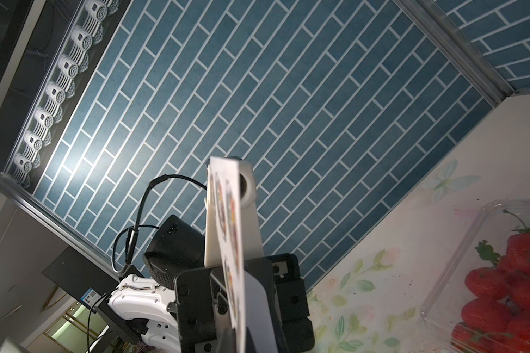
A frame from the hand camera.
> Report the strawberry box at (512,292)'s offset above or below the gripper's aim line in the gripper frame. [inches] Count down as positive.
4.7
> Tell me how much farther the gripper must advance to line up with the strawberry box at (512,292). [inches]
5.4
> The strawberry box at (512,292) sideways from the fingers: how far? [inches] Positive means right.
12.5
